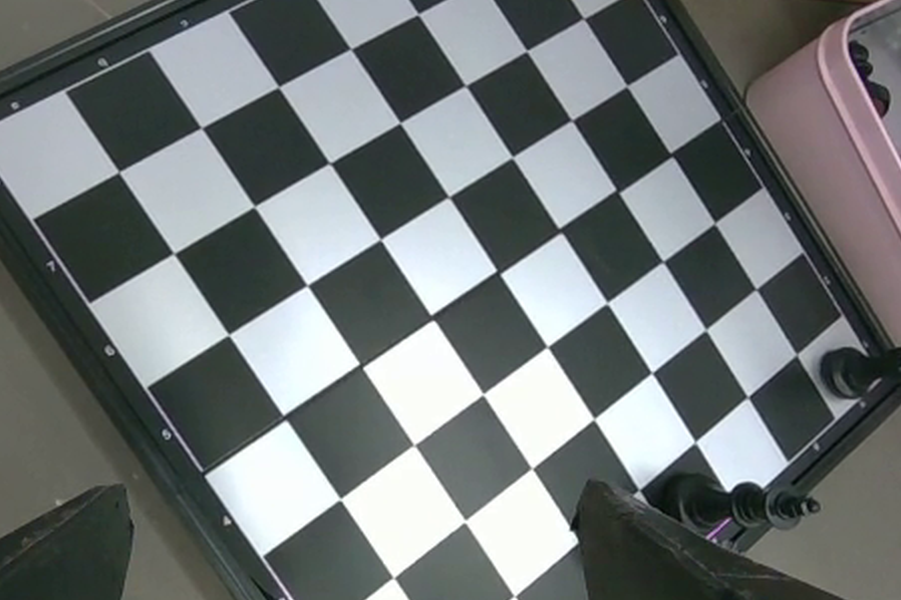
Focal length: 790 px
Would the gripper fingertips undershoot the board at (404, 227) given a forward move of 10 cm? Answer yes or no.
yes
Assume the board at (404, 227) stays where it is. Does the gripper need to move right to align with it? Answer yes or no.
yes
